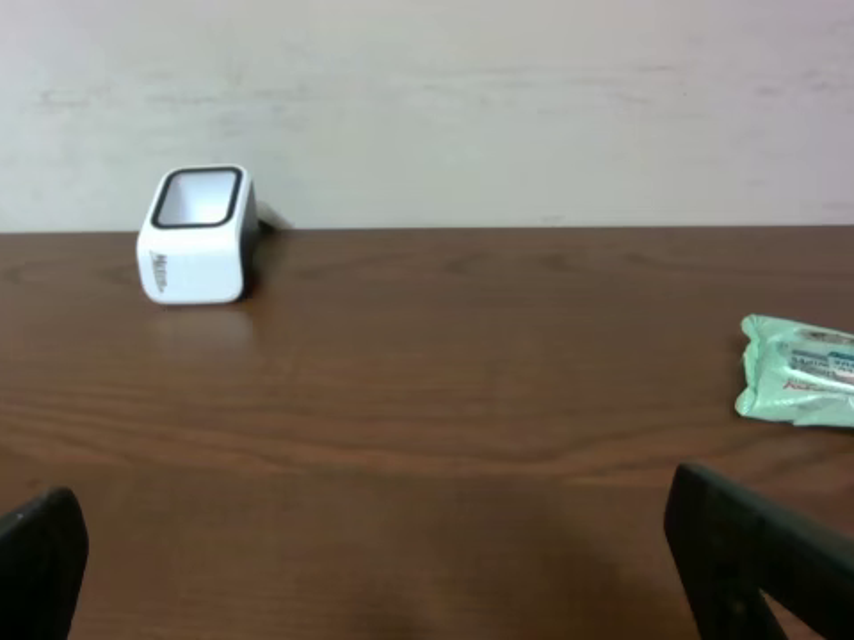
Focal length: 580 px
### left or right to line up w/ the teal pack @ (x=831, y=379)?
Looks like right.

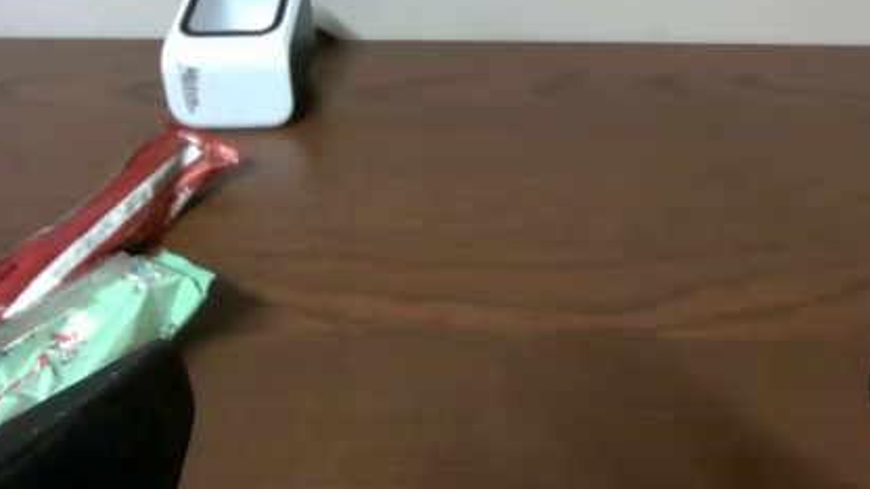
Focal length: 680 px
### left or right to line up w/ the teal pack @ (x=126, y=306)?
Looks like left.

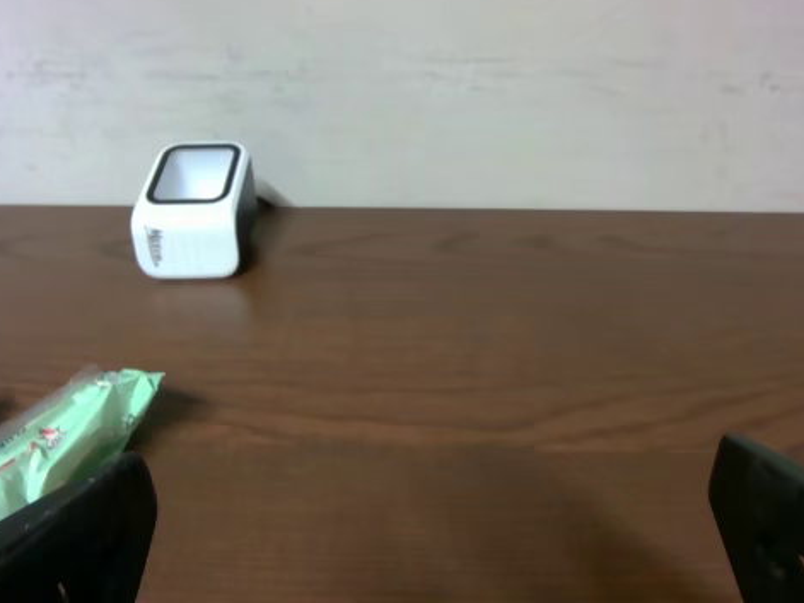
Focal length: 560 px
### left or right to line up w/ the teal pack @ (x=46, y=448)?
Looks like left.

